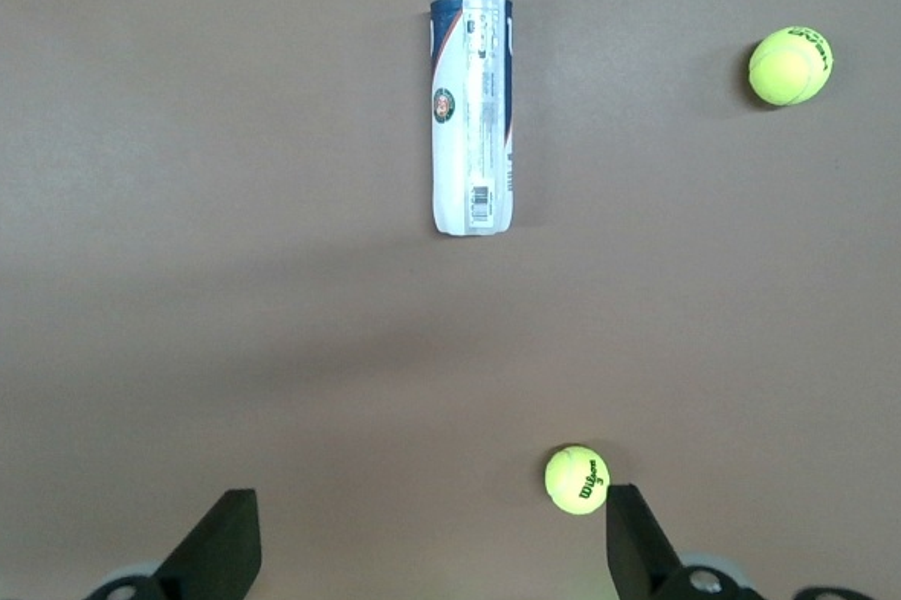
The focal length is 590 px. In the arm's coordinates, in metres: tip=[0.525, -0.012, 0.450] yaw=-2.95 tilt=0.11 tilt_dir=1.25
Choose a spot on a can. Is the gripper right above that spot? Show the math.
Can: pixel (471, 17)
Going straight down, the gripper lands at: (480, 246)
Error right in the picture ≈ -0.005 m
Error up in the picture ≈ 0.208 m
Picture right, in the arm's axes = (cos(yaw), sin(yaw)) = (cos(-2.95), sin(-2.95)) = (-0.982, -0.190)
Picture up, in the arm's axes = (-sin(yaw), cos(yaw)) = (0.190, -0.982)
Move = error right · picture right + error up · picture up = -0.005 · (-0.982, -0.190) + 0.208 · (0.190, -0.982) = (0.044, -0.203) m
Target = tip + move = (0.525, -0.012) + (0.044, -0.203) = (0.569, -0.215) m
Distance to move = √(0.044² + (-0.203)²) = 0.208 m
Lined up (within 0.02 m)? 0.208 ≥ 0.02, so no
